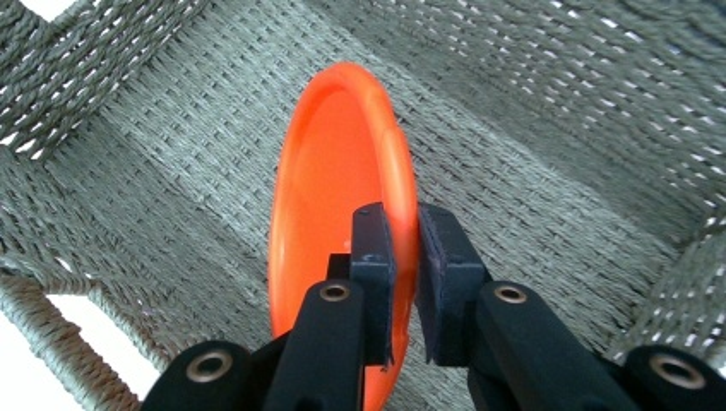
what depth is the woven basket at (548, 129) at -> It's 24.9 cm away.
Which is nearer in depth, the spot at (59, 322) or the glossy orange plastic plate at (331, 184)? -> The spot at (59, 322) is closest.
i need the depth for the spot at (521, 201) -> The depth is 24.0 cm.
distance from camera to the spot at (432, 156)? -> Roughly 25.3 cm from the viewpoint.
